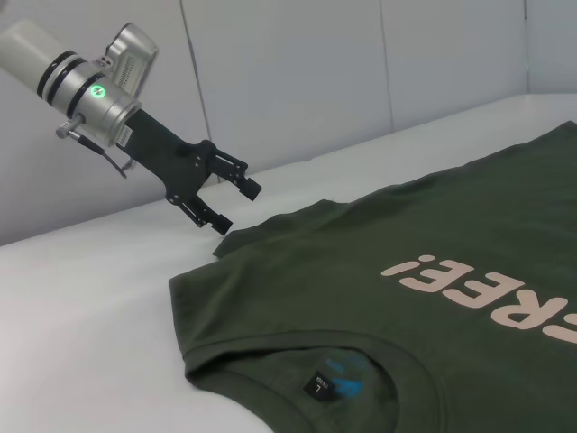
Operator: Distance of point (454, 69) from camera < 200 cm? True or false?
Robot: True
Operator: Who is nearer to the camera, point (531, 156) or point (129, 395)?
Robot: Point (129, 395)
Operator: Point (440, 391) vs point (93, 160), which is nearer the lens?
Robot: Point (440, 391)
